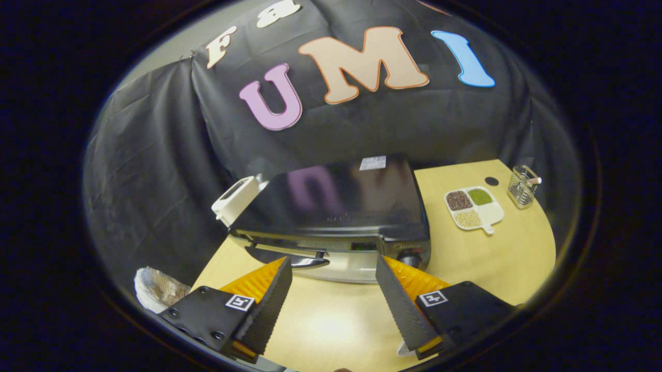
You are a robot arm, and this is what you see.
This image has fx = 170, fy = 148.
**Question:** What depth would a depth sensor at the camera report for the point at (299, 124)? (Unit: meters)
**Answer:** It's 0.609 meters away.

**Question:** What depth would a depth sensor at the camera report for the point at (395, 137)? (Unit: meters)
**Answer:** It's 0.541 meters away.

**Question:** What depth would a depth sensor at the camera report for the point at (412, 246)? (Unit: meters)
**Answer:** It's 0.165 meters away.

**Question:** What depth would a depth sensor at the camera report for the point at (282, 111)? (Unit: meters)
**Answer:** It's 0.585 meters away.

